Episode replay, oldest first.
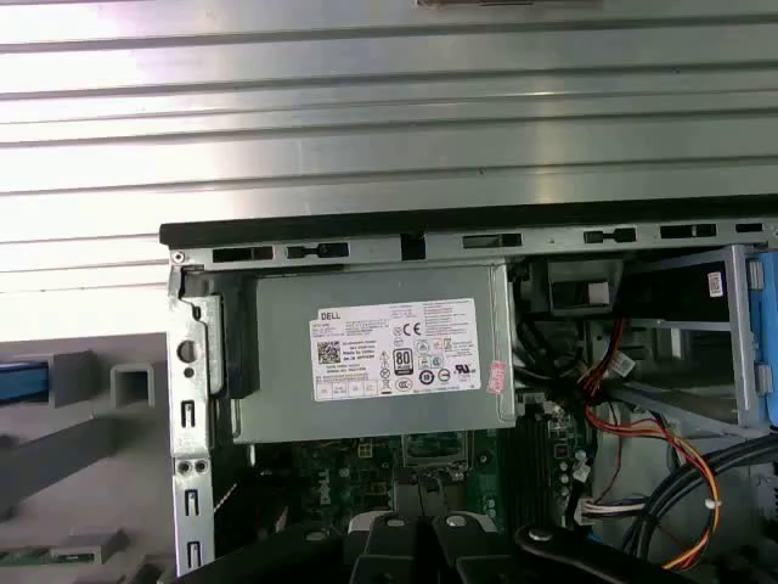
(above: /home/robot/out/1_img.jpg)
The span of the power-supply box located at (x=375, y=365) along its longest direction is 4.6 inches.
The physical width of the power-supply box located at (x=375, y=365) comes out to 3.0 inches.
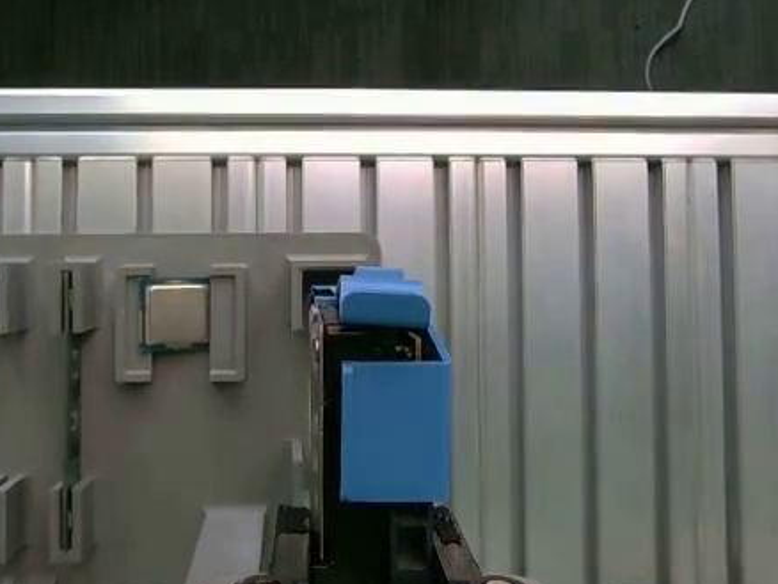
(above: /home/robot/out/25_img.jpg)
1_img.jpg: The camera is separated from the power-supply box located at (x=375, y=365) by 8.7 inches.
